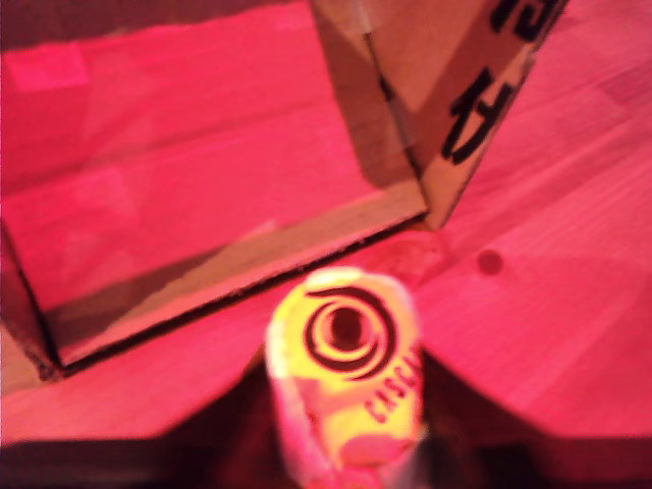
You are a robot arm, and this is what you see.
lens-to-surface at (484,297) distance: 16.9cm
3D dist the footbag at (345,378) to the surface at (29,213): 10.5cm
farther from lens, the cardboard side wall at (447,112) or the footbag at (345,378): the cardboard side wall
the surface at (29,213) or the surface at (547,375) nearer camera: the surface at (29,213)
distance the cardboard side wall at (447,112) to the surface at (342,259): 6.1cm
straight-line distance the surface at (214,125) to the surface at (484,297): 11.3cm
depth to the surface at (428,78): 15.3cm
